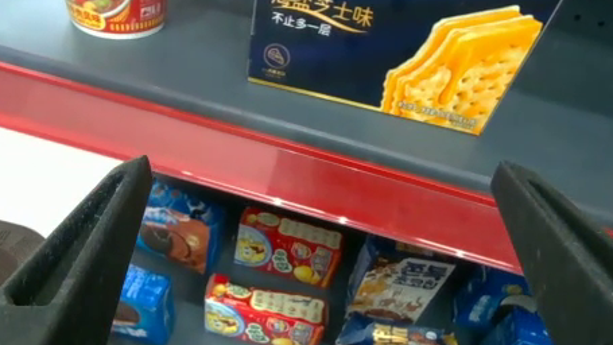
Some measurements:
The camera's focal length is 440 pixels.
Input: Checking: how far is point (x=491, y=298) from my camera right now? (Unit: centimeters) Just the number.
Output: 57.8
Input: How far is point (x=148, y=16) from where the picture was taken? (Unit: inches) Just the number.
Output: 11.3
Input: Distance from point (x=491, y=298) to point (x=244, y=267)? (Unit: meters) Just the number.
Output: 0.327
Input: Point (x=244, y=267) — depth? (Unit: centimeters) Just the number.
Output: 61.2
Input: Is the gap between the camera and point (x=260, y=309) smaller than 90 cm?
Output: Yes
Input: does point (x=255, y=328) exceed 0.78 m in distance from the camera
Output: No
